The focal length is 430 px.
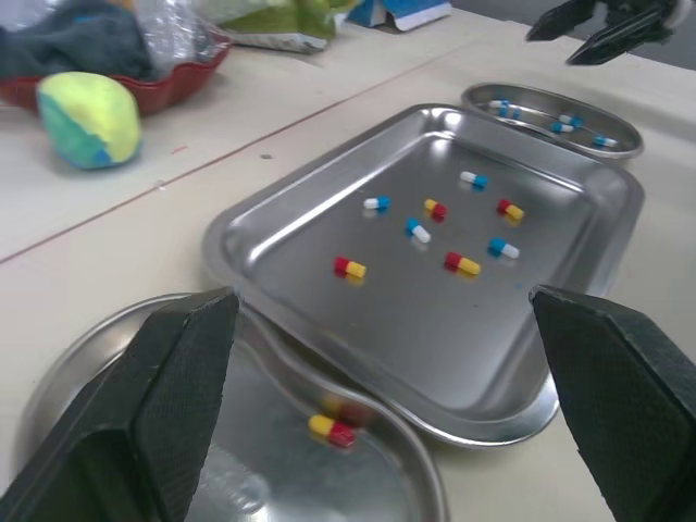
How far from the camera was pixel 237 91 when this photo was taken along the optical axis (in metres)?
0.447

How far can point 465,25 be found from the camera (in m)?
0.720

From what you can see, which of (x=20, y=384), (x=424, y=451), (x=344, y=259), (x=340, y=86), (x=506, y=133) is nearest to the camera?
(x=424, y=451)

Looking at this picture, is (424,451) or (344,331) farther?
(344,331)

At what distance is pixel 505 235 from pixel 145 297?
24.1 cm

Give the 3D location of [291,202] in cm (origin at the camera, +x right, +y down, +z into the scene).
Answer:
(-4.0, -4.1, 29.3)

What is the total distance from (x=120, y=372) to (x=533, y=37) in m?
0.511

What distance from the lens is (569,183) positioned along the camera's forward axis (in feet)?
1.204

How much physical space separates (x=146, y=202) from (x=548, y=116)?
41.9cm

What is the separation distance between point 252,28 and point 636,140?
0.439m

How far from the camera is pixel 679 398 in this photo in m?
0.059

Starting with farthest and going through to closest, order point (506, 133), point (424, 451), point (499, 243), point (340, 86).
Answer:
point (340, 86)
point (506, 133)
point (499, 243)
point (424, 451)

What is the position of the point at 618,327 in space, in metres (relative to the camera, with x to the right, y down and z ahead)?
(0.045, 0.011, 0.071)

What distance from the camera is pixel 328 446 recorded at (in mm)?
186

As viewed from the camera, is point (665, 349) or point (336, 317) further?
point (336, 317)

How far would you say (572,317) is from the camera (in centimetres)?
8.4

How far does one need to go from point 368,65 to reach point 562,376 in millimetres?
526

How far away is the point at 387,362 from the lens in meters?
0.221

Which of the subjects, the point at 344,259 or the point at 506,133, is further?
the point at 506,133

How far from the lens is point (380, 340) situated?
0.761 feet

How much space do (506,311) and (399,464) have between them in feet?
0.394

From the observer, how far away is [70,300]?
230 mm

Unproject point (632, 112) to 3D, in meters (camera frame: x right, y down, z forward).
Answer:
(0.331, -0.177, 0.497)
